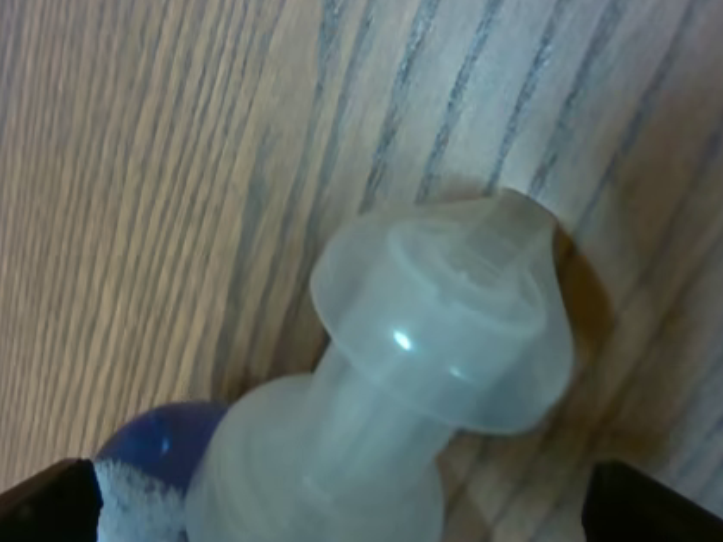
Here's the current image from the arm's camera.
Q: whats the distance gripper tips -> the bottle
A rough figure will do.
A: ~11 millimeters.
